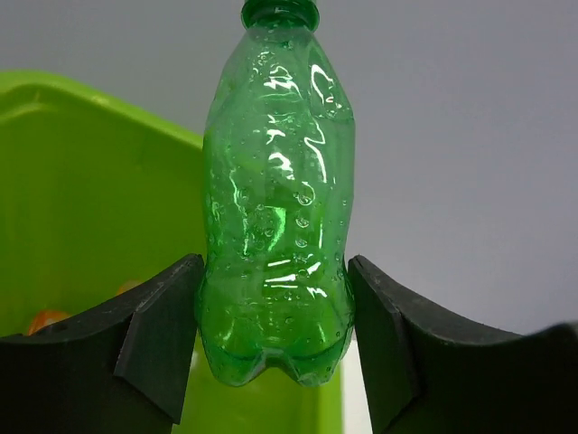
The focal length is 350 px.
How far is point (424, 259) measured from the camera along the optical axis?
2.071 feet

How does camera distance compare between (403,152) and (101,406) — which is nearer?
(101,406)

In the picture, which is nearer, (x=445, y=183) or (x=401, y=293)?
(x=401, y=293)

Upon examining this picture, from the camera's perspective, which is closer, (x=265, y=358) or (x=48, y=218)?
(x=265, y=358)

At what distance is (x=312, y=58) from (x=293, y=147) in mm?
40

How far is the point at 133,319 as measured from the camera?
84 millimetres

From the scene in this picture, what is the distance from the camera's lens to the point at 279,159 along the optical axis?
11.5 cm

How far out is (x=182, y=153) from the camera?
0.312 m

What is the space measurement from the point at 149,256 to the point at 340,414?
273 mm

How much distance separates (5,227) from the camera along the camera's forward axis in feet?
1.027

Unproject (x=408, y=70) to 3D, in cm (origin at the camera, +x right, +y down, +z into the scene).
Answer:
(13.5, -17.4, 40.5)

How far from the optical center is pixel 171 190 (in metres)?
0.336

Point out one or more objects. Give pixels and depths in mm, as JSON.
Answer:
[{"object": "green bottle", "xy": [275, 163], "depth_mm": 115}]

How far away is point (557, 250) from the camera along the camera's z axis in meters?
0.597

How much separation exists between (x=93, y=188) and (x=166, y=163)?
3.16 inches

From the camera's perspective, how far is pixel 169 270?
0.403 ft

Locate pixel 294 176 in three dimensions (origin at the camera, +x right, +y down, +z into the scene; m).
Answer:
(0.001, -0.015, 0.115)

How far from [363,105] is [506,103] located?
17.1 centimetres
